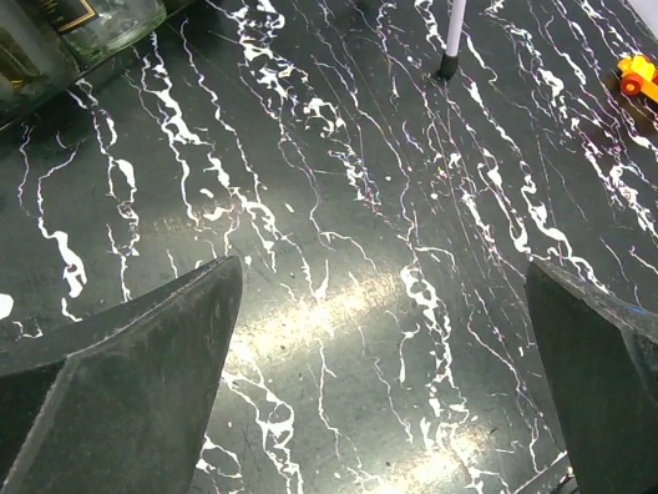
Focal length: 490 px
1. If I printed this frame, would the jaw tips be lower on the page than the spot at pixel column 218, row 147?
Yes.
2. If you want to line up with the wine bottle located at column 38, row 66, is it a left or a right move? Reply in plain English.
Compared with the jaws, the wine bottle located at column 38, row 66 is off to the left.
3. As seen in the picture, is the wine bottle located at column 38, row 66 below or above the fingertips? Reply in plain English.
In the picture, the wine bottle located at column 38, row 66 is above the fingertips.
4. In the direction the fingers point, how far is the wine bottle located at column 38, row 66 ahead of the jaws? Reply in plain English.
Along the gripper's pointing direction, the wine bottle located at column 38, row 66 lies ahead of the fingertips by 0.220m.
